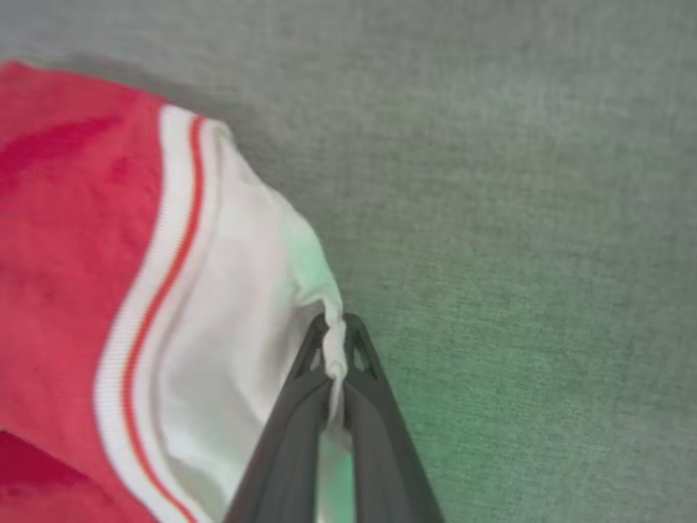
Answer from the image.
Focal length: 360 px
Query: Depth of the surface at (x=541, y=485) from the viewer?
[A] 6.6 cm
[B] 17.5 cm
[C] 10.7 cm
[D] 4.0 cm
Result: [C]
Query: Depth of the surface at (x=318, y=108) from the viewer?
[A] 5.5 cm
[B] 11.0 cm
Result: [B]
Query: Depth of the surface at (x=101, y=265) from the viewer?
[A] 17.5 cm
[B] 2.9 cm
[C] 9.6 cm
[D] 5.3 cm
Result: [C]
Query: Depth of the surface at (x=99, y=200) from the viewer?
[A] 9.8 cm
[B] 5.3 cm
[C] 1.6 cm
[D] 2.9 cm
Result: [A]
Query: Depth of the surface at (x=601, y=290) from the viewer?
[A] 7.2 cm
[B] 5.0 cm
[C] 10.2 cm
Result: [C]
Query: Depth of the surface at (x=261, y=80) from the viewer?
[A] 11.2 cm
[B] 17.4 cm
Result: [A]
